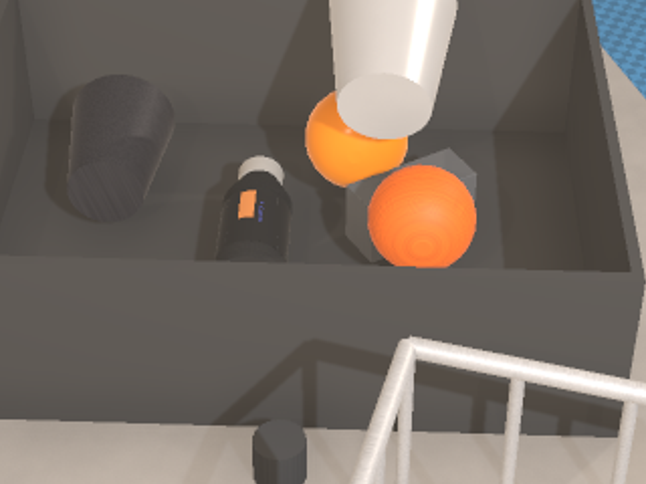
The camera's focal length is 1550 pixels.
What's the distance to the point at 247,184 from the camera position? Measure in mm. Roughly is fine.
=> 1001 millimetres.
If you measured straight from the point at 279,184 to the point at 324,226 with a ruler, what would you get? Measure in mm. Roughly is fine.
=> 48 millimetres.
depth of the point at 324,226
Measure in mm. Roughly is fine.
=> 1039 millimetres.
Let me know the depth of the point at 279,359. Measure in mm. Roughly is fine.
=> 870 millimetres.
